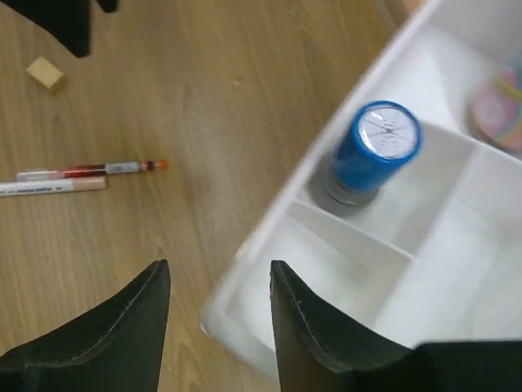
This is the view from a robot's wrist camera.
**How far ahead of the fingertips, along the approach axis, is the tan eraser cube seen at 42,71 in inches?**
Something like 12 inches.

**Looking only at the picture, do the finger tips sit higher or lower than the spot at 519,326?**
The finger tips are higher in the picture.

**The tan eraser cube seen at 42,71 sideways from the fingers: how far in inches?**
7 inches to the left or so.

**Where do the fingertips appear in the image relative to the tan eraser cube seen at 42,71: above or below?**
In the image, the fingertips are below the tan eraser cube seen at 42,71.

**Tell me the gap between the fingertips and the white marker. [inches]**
Approximately 12 inches.

